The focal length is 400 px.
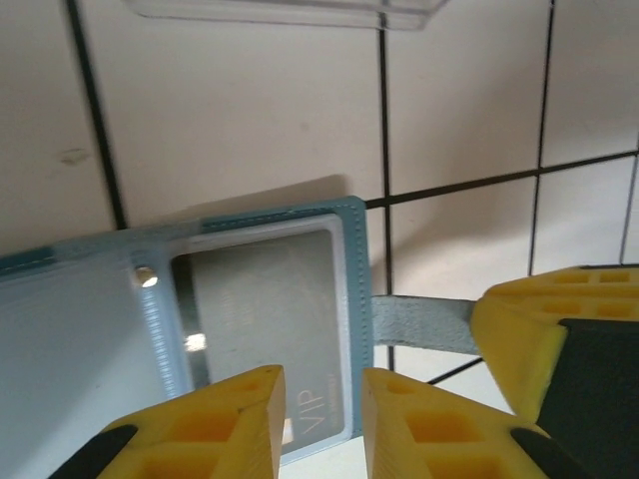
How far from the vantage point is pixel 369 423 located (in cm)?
7.8

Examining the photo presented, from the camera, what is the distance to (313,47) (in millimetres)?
135

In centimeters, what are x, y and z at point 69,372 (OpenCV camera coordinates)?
(-7.3, 3.8, 11.5)

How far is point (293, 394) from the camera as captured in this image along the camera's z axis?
152 millimetres

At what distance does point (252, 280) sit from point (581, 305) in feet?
0.333

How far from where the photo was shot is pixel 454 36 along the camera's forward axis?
16.2 cm

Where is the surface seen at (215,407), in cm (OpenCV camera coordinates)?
(-1.8, 3.0, 7.0)

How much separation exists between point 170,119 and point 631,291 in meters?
0.147

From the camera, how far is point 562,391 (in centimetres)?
10.5

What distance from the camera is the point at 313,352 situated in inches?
6.05

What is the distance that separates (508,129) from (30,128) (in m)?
0.190

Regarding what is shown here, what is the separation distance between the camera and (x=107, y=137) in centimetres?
11.2

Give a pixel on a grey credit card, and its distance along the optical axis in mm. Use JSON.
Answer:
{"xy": [271, 300], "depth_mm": 140}

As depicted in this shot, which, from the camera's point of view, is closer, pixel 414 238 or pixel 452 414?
pixel 452 414

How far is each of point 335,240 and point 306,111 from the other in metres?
0.048

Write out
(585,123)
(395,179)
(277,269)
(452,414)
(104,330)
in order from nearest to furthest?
(452,414)
(104,330)
(277,269)
(395,179)
(585,123)

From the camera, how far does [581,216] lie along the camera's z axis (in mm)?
236

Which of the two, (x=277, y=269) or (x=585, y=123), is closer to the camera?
(x=277, y=269)
